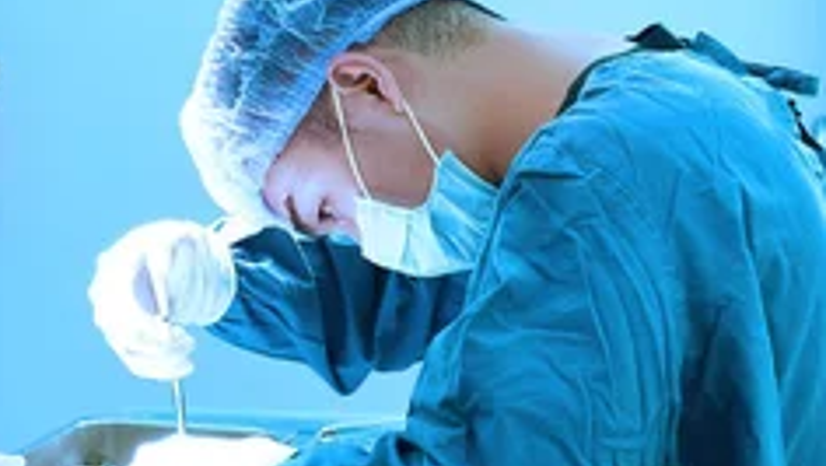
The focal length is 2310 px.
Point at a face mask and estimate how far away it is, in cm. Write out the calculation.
Location: (428, 222)
Edge pixels: (334, 106), (477, 257)
Size in the image = √((477 − 334)² + (257 − 106)²) = 208 px
Actual size ≈ 14.7 cm
Depth = focal length × actual size ÷ size in the image = 2310 × 14.7 ÷ 208 = 163.3 cm
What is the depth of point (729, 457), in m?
1.407
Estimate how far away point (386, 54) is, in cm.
162.7
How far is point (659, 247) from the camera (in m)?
1.373
